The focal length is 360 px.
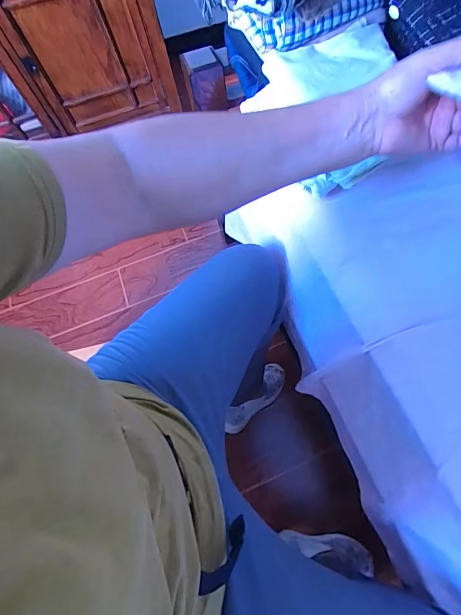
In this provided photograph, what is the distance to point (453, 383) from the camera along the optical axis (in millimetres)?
444

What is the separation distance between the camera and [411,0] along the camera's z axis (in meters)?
0.46

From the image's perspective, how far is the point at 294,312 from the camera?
0.66 meters

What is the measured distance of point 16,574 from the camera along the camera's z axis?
19.5 centimetres

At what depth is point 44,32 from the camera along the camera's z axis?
1033mm

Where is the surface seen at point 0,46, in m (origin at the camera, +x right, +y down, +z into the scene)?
(-0.687, -0.790, 1.030)

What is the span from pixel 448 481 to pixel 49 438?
1.384 feet

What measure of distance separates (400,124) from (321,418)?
2.732 ft

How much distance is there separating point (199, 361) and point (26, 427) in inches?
12.85

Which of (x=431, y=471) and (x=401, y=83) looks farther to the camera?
(x=431, y=471)

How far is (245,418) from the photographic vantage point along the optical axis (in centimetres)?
90.9

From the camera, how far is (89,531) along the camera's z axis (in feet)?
0.74

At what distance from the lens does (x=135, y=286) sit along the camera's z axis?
1.20m

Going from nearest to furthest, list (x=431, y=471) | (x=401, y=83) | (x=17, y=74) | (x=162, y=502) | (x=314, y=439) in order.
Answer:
(x=401, y=83), (x=162, y=502), (x=431, y=471), (x=314, y=439), (x=17, y=74)

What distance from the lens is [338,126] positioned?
0.913ft

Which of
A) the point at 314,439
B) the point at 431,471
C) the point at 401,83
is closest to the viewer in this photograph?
the point at 401,83

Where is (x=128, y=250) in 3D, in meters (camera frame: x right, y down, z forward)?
(-0.344, -0.208, 1.241)

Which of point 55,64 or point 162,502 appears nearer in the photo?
point 162,502

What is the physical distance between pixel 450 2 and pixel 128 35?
3.518 feet

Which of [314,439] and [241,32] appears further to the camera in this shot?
[314,439]

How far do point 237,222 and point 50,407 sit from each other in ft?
2.21

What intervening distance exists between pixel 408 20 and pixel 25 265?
61.8 centimetres

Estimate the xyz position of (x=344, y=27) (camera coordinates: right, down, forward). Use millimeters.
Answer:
(173, -424, 478)
